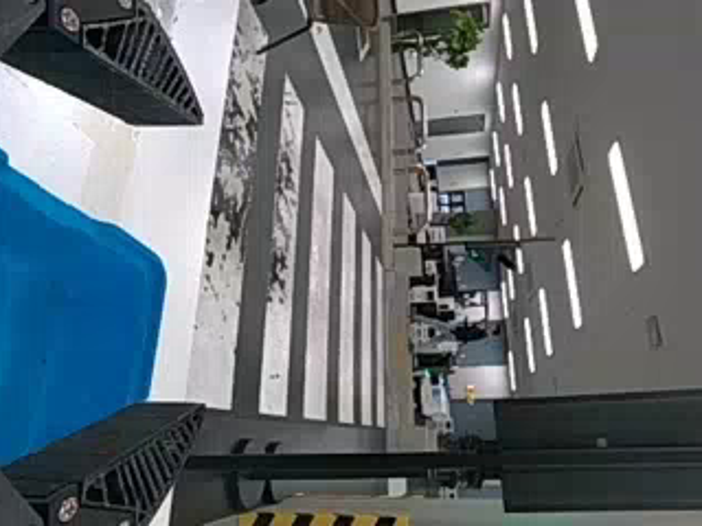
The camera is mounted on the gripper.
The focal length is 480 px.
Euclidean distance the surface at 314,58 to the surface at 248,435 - 307.0 centimetres
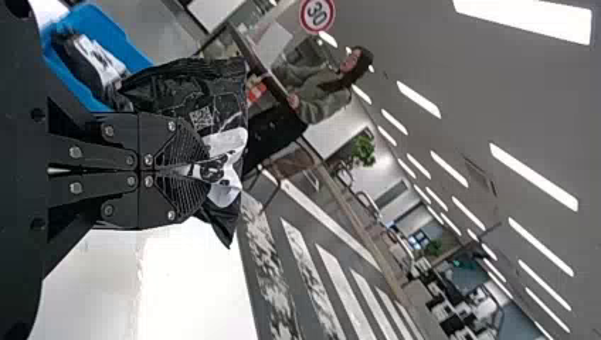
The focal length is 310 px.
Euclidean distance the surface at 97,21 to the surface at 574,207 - 437.3 centimetres
